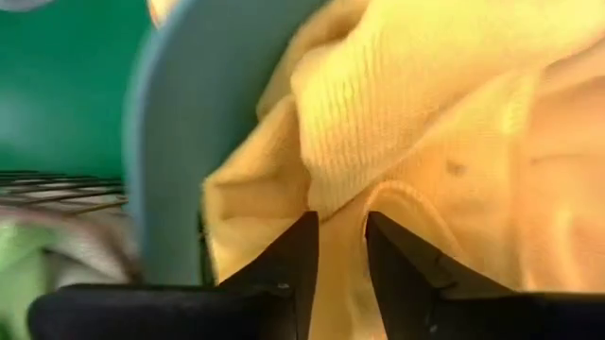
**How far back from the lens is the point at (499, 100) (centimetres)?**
About 10.8 cm.

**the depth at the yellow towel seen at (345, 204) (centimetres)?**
It's 11.3 cm away.

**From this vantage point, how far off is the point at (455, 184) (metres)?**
It's about 0.117 m away.

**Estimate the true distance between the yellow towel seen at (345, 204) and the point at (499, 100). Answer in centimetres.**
It's about 6.6 cm.

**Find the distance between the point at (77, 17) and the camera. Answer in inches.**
7.9 in, roughly.

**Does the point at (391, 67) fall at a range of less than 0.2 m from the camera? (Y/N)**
Y

